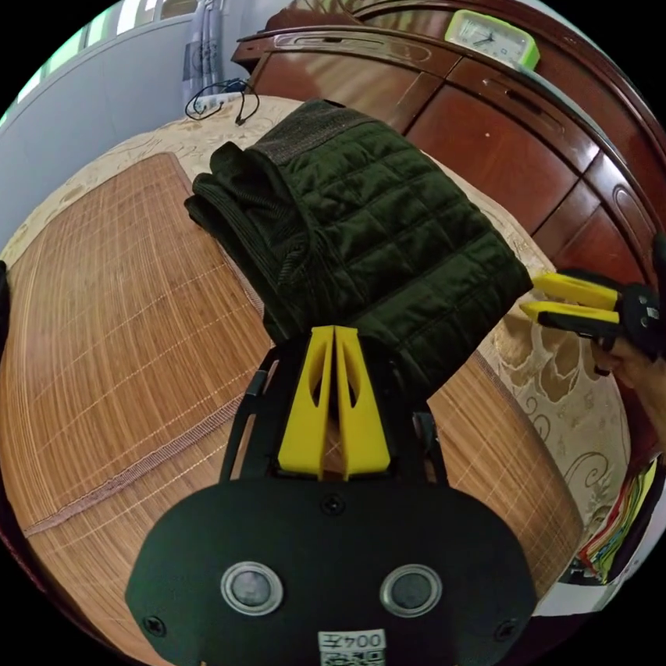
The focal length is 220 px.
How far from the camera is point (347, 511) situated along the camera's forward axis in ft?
0.145

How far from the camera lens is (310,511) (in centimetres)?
4.4

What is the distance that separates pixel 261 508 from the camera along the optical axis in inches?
1.71

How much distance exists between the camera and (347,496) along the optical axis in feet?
0.156

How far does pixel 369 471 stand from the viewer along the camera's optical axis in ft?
0.201

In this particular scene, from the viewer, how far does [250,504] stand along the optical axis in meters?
0.044

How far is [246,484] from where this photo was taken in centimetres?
4.8

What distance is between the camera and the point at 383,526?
41 mm

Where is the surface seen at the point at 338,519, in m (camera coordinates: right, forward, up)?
(0.001, 0.042, -0.046)

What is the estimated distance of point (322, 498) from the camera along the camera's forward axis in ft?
0.154
